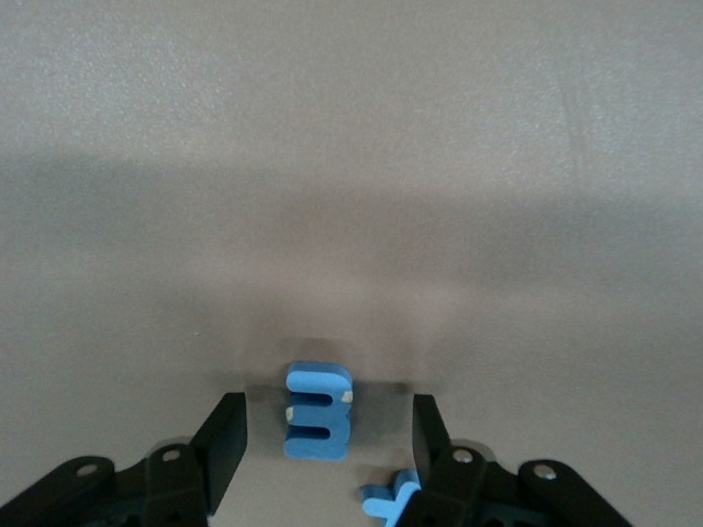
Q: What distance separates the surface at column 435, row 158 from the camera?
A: 13.9 cm
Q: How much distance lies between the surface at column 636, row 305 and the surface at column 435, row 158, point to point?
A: 9.1 cm
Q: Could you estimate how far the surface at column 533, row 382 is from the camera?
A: 16.0 cm
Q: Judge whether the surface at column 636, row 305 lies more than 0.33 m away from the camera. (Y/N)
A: N
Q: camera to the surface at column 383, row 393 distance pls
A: 16.0 cm
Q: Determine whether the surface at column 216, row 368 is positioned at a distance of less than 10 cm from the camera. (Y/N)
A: N
